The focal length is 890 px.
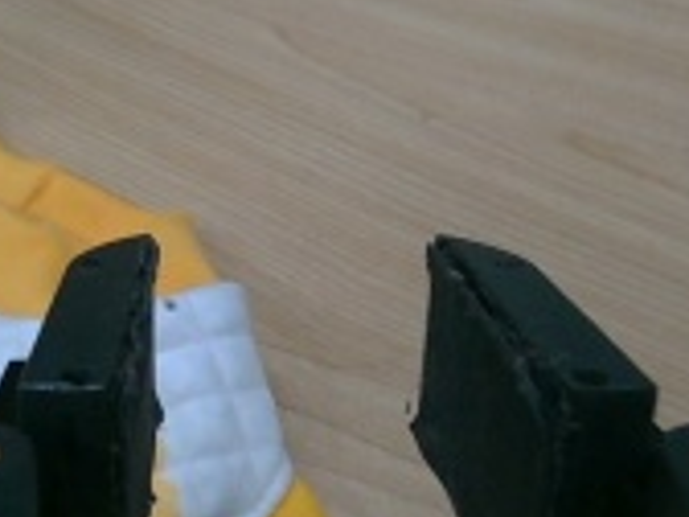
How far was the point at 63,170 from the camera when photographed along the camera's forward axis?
0.217 metres

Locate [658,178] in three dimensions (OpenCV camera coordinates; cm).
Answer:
(7.6, -2.0, 23.3)

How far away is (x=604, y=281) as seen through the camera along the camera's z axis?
0.212m

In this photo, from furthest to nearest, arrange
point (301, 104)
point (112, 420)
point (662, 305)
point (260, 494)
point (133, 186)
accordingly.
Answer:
point (301, 104) > point (133, 186) > point (662, 305) > point (260, 494) > point (112, 420)

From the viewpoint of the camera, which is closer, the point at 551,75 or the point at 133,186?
the point at 133,186

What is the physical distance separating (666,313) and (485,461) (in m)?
0.131

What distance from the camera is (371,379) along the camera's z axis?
193 millimetres

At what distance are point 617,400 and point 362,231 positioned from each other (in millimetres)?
147

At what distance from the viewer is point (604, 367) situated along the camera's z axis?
0.078 meters

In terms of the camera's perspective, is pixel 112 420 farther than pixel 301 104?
No

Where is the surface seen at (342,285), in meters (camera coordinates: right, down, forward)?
(-0.001, 0.006, 0.209)

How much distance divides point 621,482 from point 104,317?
4.7cm

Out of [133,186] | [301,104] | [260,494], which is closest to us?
[260,494]

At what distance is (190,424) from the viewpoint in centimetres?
15.7

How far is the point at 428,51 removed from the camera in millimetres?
264

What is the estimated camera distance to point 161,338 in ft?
0.542

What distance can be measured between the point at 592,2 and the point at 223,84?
0.114 m

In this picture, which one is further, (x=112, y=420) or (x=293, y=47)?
(x=293, y=47)

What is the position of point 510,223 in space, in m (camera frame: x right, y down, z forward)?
(0.039, -0.008, 0.222)

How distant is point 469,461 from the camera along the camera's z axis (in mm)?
92

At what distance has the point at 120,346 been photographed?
77 millimetres

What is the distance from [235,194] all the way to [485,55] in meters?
0.088
